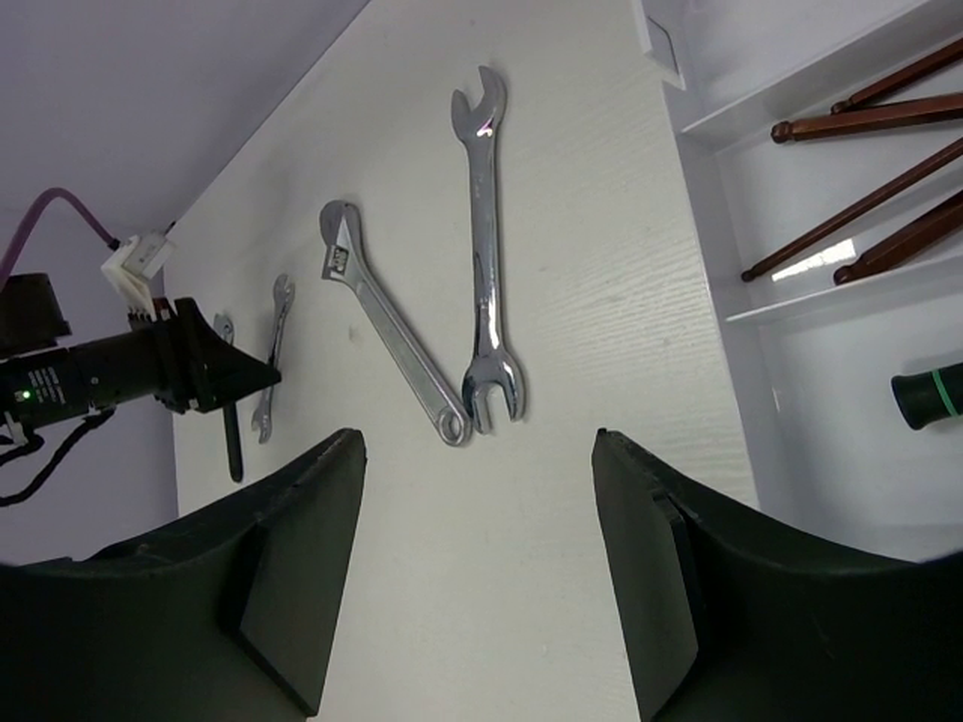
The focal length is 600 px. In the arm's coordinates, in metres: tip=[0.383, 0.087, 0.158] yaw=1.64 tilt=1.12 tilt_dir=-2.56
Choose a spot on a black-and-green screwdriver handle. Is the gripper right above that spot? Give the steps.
Black-and-green screwdriver handle: pixel (932, 394)
Where the gripper would land: (738, 417)
Error right in the image ≈ 0.071 m
Error up in the image ≈ 0.010 m
Image right, in the arm's axes = (cos(yaw), sin(yaw)) = (cos(1.64), sin(1.64)) = (-0.069, 0.998)
Image up, in the arm's axes = (-sin(yaw), cos(yaw)) = (-0.998, -0.069)
Move = error right × image right + error up × image up = 0.071 × (-0.069, 0.998) + 0.010 × (-0.998, -0.069) = (-0.015, 0.070) m
Goal = tip + move = (0.383, 0.087) + (-0.015, 0.070) = (0.368, 0.157) m
Length of the move = √((-0.015)² + 0.070²) = 0.072 m
Lined up (within 0.02 m)? 0.072 ≥ 0.02, so no
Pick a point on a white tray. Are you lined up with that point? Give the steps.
White tray: pixel (706, 211)
Where the gripper would land: (738, 417)
Error right in the image ≈ 0.001 m
Error up in the image ≈ 0.085 m
Image right, in the arm's axes = (cos(yaw), sin(yaw)) = (cos(1.64), sin(1.64)) = (-0.069, 0.998)
Image up, in the arm's axes = (-sin(yaw), cos(yaw)) = (-0.998, -0.069)
Move = error right × image right + error up × image up = 0.001 × (-0.069, 0.998) + 0.085 × (-0.998, -0.069) = (-0.085, -0.005) m
Goal = tip + move = (0.383, 0.087) + (-0.085, -0.005) = (0.298, 0.082) m
Length of the move = √((-0.085)² + (-0.005)²) = 0.085 m
Lined up (within 0.02 m)? 0.085 ≥ 0.02, so no
